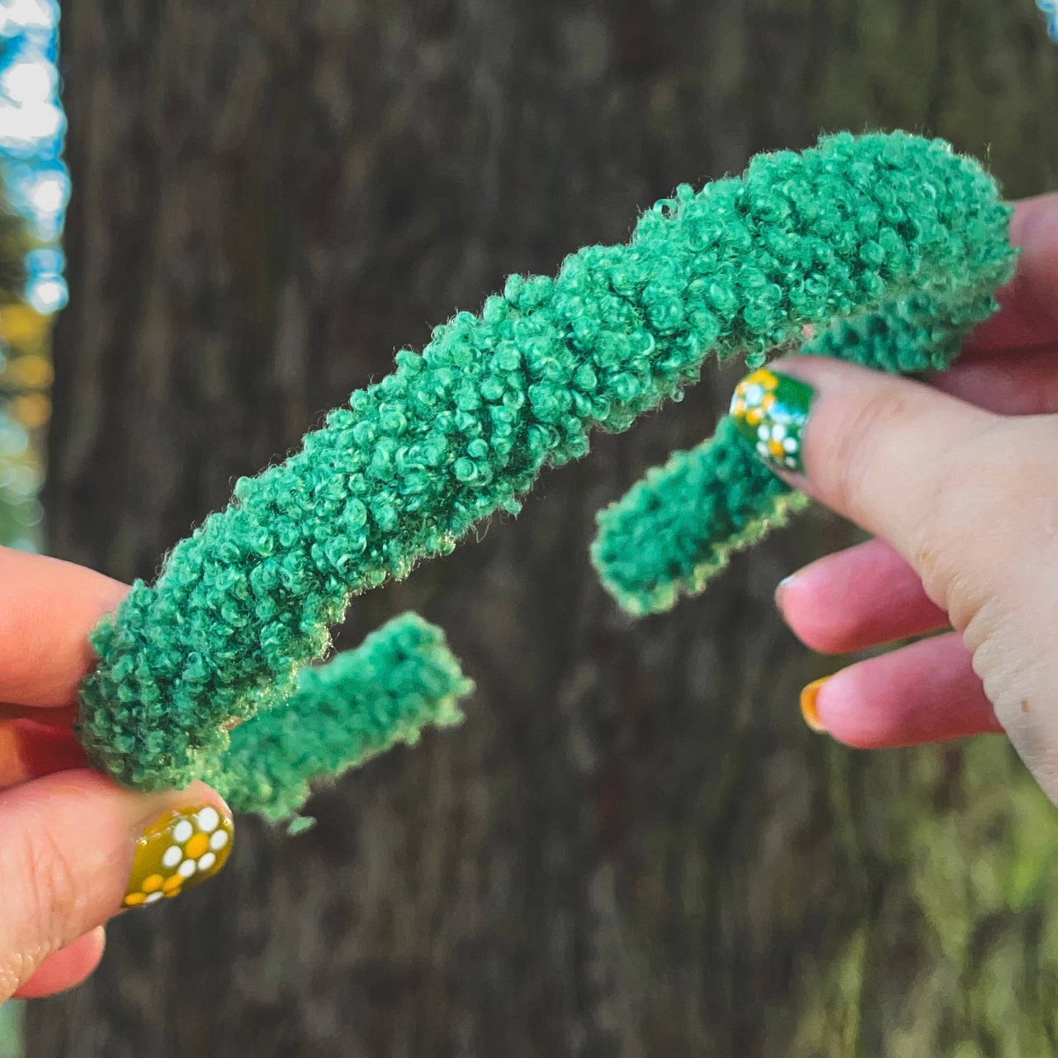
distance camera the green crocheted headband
Looking through the camera, the green crocheted headband is about 0.173 meters away.
